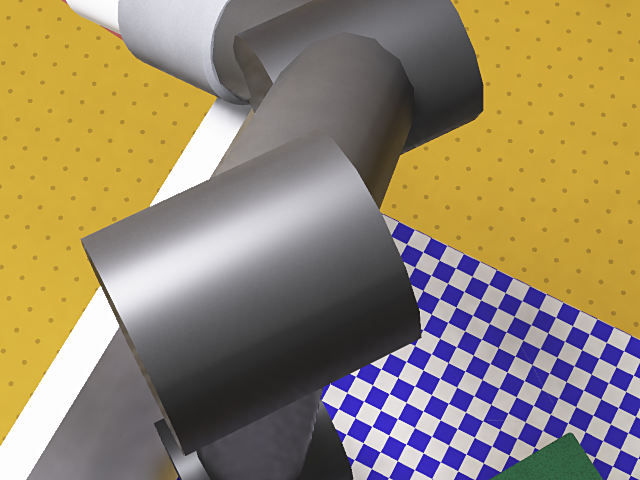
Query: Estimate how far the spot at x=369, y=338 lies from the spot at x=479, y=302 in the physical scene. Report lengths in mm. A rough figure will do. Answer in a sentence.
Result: Between the spot at x=479, y=302 and the spot at x=369, y=338, the distance is 597 millimetres.
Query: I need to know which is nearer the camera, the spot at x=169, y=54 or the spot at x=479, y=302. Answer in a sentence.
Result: Between the spot at x=169, y=54 and the spot at x=479, y=302, the one that comes first in depth is the spot at x=169, y=54.
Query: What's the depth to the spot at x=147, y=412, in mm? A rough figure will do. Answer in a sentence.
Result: Along the camera's viewing axis, the spot at x=147, y=412 is 897 millimetres out.
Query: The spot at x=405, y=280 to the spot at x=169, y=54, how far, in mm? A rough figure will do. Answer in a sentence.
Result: From the spot at x=405, y=280 to the spot at x=169, y=54 it is 300 millimetres.
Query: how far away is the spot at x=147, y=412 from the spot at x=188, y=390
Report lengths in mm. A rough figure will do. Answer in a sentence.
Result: From the spot at x=188, y=390 to the spot at x=147, y=412 it is 437 millimetres.
